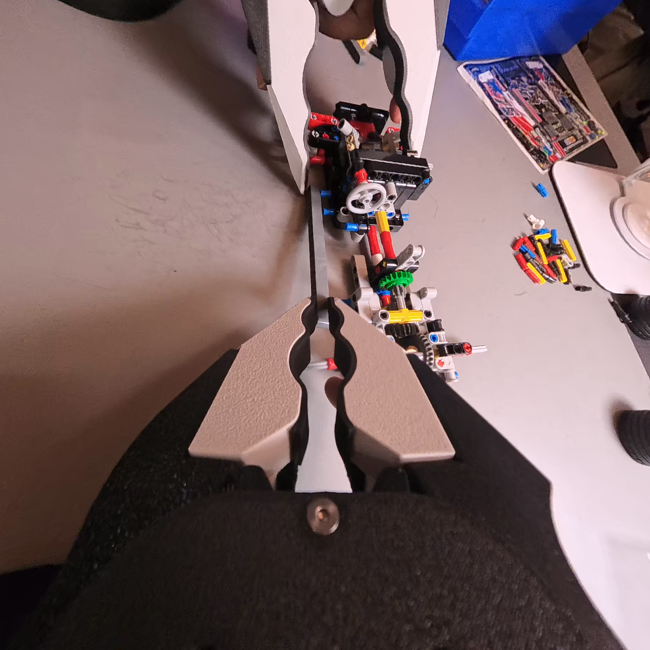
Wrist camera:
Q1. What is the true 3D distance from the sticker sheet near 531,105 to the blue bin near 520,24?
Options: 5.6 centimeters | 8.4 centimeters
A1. 8.4 centimeters

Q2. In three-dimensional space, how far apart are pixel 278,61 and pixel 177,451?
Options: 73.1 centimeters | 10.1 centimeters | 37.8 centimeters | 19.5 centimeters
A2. 19.5 centimeters

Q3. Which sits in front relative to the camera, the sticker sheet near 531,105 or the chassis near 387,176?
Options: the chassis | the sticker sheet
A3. the chassis

